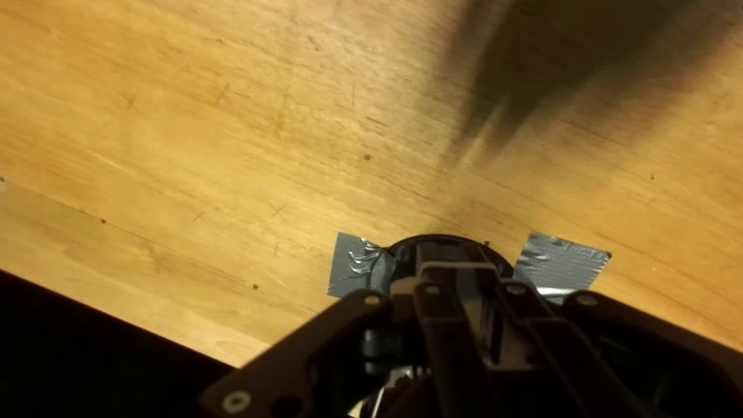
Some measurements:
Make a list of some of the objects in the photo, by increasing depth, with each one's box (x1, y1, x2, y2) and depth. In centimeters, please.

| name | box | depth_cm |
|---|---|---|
| silver duct tape piece | [513, 232, 611, 303] | 27.1 |
| silver duct tape piece | [327, 232, 396, 298] | 30.7 |

